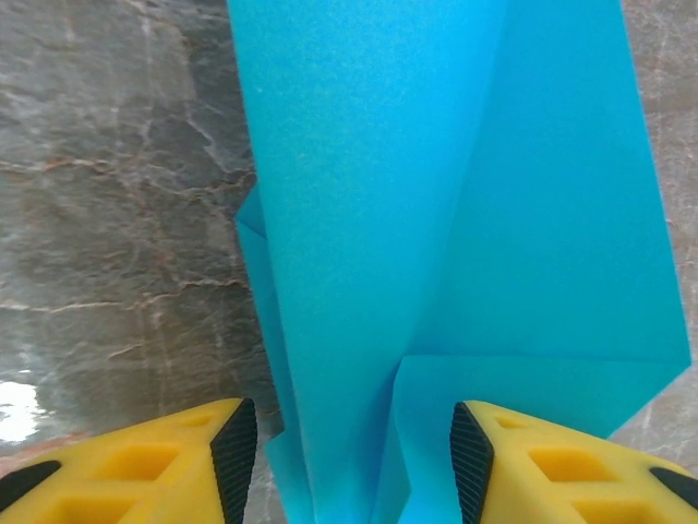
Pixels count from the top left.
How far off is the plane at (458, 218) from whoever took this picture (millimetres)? Depth: 102 mm.
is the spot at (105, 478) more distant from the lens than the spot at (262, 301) No
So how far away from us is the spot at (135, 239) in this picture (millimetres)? 83 mm from the camera.
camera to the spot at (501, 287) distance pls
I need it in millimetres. The spot at (501, 287) sits about 104 mm away.
